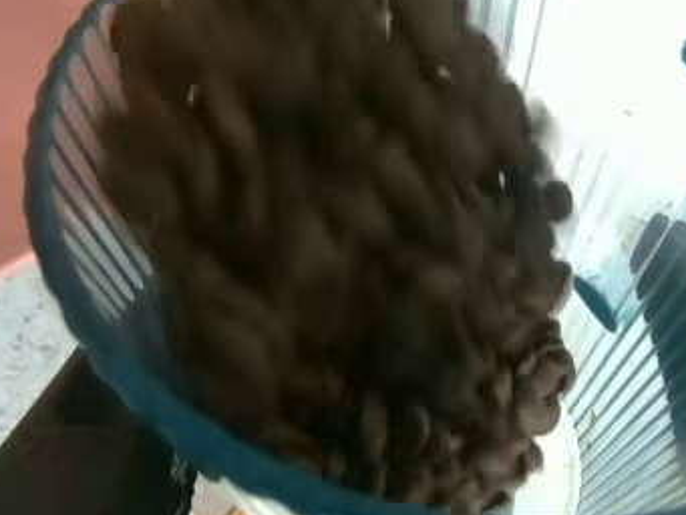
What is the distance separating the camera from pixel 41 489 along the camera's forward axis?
73 millimetres

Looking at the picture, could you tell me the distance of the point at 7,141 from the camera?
0.432 feet

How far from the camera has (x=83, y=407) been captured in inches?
3.24

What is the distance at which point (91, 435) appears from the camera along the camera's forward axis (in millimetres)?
78

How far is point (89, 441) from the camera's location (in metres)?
0.078

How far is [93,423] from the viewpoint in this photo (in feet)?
0.263
